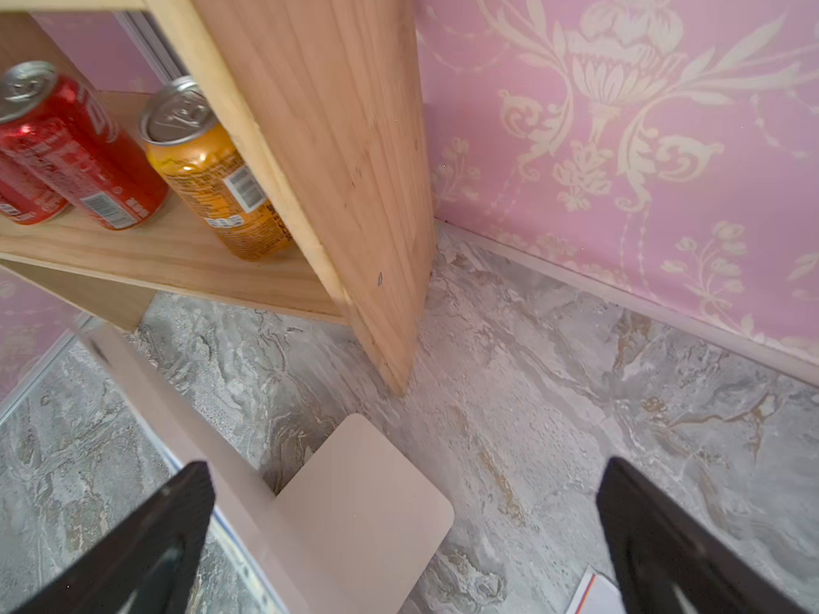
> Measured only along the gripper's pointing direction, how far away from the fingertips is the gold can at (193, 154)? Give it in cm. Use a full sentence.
Along where the gripper points, the separation between its tips and the gold can at (193, 154) is 15.3 cm.
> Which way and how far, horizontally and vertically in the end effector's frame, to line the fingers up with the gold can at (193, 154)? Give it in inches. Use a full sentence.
To line the gripper up with the gold can at (193, 154) in its own frame, it should move 4.5 in to the left and 1.5 in up.
